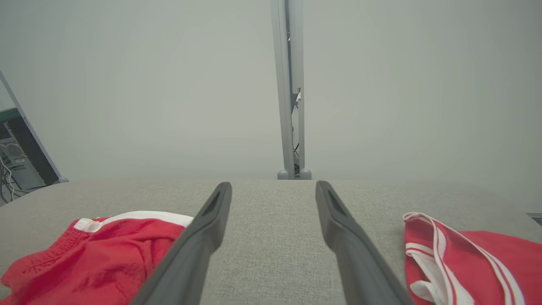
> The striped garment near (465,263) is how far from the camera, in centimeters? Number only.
18.8
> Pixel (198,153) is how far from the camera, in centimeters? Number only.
75.4
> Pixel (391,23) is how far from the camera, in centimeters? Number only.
50.4
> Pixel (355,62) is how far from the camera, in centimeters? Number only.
55.5
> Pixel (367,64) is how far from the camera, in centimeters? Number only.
55.2
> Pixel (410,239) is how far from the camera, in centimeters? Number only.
23.2
